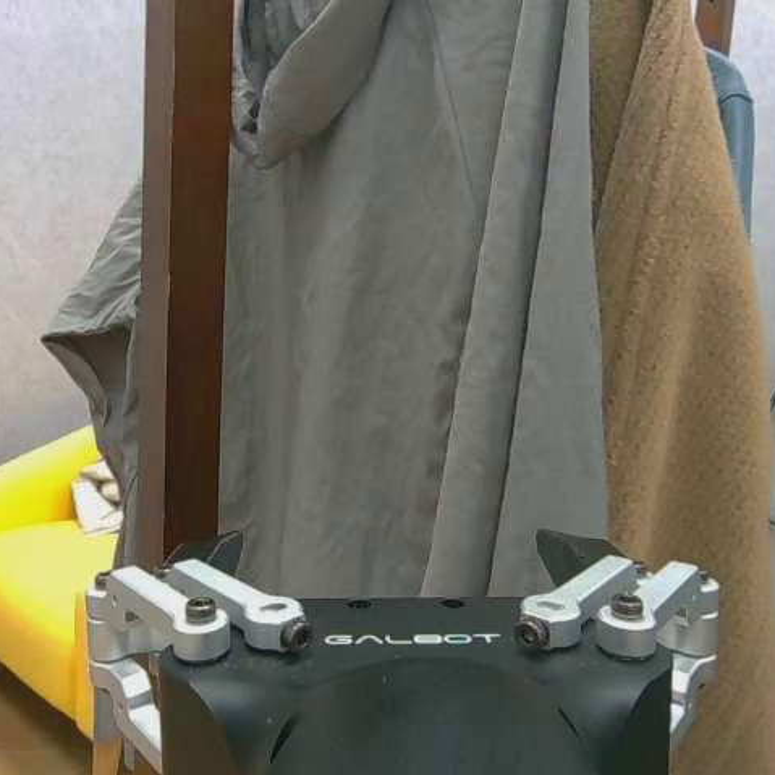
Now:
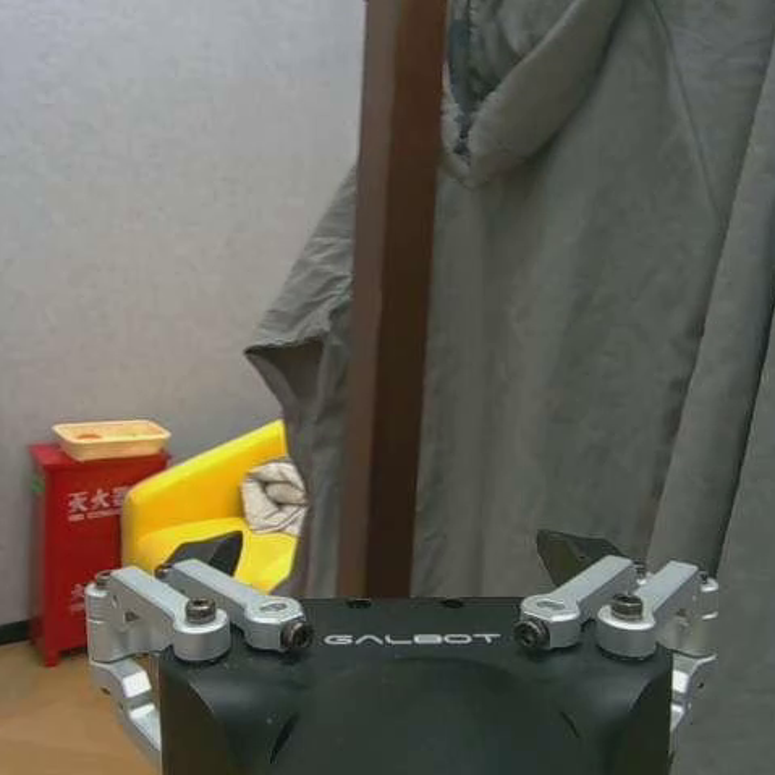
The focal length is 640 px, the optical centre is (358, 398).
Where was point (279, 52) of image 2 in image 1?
hidden
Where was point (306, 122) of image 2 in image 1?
hidden
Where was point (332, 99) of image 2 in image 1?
hidden
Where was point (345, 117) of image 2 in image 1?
hidden
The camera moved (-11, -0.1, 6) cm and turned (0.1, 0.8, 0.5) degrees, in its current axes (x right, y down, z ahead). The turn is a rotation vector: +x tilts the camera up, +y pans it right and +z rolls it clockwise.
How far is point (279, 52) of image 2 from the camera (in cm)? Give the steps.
Match in image 1: hidden, so can't triangulate
Estimated depth ≈ 192.8 cm
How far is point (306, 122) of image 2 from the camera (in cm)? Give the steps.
Match in image 1: hidden, so can't triangulate
Estimated depth ≈ 202.7 cm
